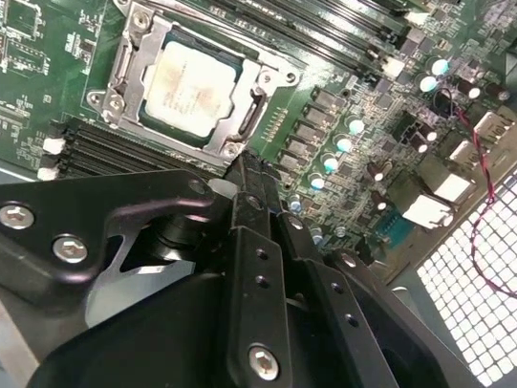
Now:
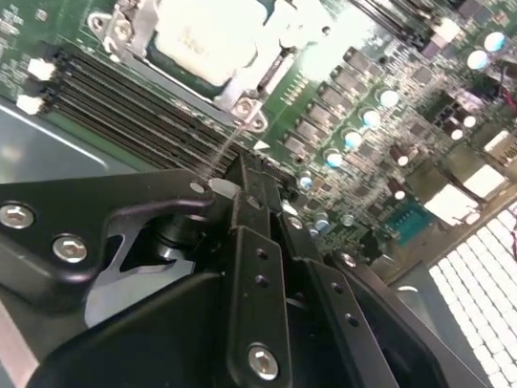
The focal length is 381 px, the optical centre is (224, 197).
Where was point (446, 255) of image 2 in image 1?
[430, 256]
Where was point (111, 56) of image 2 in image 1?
[110, 125]
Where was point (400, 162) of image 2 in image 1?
[377, 178]
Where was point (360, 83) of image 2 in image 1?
[329, 115]
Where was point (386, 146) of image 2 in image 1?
[363, 164]
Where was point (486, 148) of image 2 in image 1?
[451, 157]
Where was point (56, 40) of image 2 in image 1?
[62, 117]
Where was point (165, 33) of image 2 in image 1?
[153, 101]
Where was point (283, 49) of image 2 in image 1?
[255, 97]
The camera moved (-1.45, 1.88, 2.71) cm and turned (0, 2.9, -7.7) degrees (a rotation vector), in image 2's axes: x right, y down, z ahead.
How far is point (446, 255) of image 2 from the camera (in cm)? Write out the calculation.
Match in image 1: (430, 256)
Lens distortion: small
Without the rotation = (430, 256) rotated by (0, -2.9, 7.7) degrees = (396, 280)
Parallax in x = 396 − 446 = -50 px
Pixels from centre = 396 − 224 = 172 px
Depth = (focal length × move right − pixels from centre × move ahead) ÷ parallax = (381 × (-1.45) − 172 × 2.71) ÷ (-50) = (-552.45 − 466.12) ÷ (-50) = -1018.57 ÷ (-50) = 20.4 cm
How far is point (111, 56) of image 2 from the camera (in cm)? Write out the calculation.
Match in image 1: (110, 125)
Lens distortion: small
Without the rotation = (110, 125) rotated by (0, -2.9, 7.7) degrees = (100, 108)
Parallax in y = 108 − 56 = 52 px
Pixels from centre = 108 − 197 = -89 px
Depth = (focal length × move down − pixels from centre × move ahead) ÷ parallax = (381 × 1.88 − (-89) × 2.71) ÷ 52 = (716.28 − (-241.19)) ÷ 52 = 957.47 ÷ 52 = 18.4 cm
